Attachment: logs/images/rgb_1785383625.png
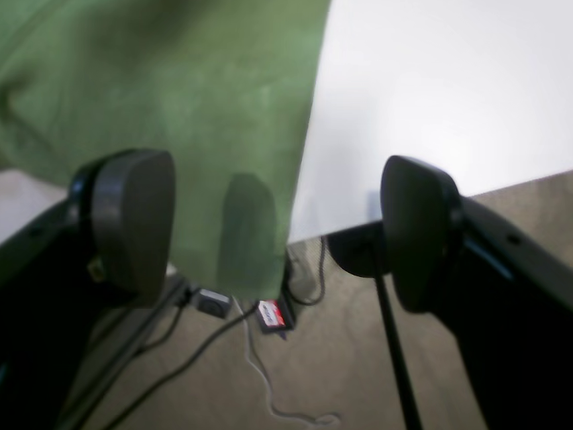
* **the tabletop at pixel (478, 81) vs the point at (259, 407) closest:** the tabletop at pixel (478, 81)
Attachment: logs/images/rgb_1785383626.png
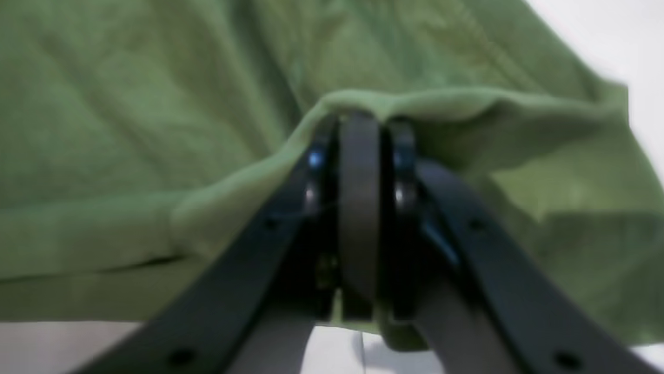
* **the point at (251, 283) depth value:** 7.2 cm
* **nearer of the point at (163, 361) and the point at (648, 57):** the point at (163, 361)
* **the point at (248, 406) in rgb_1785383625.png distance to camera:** 113.3 cm
